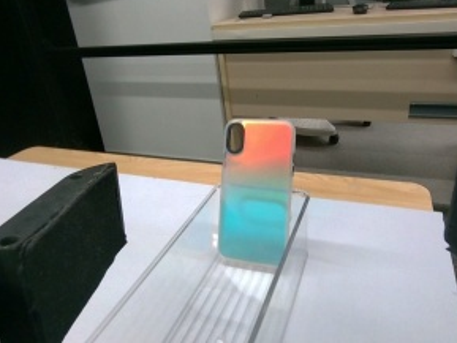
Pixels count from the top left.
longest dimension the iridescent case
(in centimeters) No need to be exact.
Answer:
Estimated 14 cm.
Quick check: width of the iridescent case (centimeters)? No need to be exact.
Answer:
About 7 cm across.
